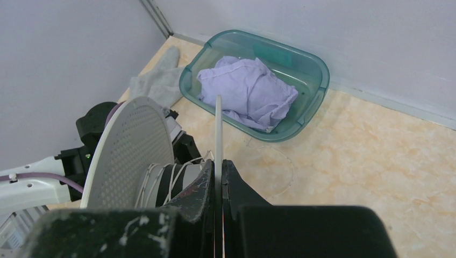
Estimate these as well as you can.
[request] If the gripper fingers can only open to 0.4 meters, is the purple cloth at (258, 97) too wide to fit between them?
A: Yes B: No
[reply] B: No
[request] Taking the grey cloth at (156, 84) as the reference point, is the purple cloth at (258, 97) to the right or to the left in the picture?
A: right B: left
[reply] A: right
